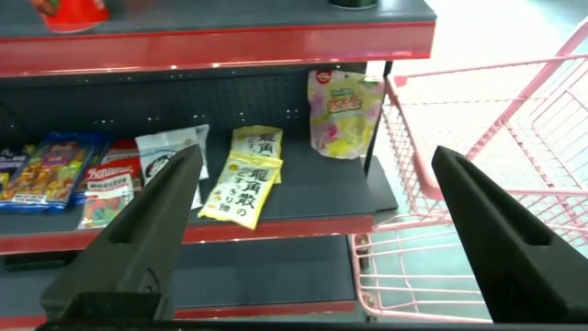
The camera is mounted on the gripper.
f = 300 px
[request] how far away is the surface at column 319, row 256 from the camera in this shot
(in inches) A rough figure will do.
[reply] 39
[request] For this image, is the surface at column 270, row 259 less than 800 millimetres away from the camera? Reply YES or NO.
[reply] NO
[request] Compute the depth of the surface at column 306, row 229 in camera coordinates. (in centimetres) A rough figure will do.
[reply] 66
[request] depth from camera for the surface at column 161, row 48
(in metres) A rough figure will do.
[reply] 0.33
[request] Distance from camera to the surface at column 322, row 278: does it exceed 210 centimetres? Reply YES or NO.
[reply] NO
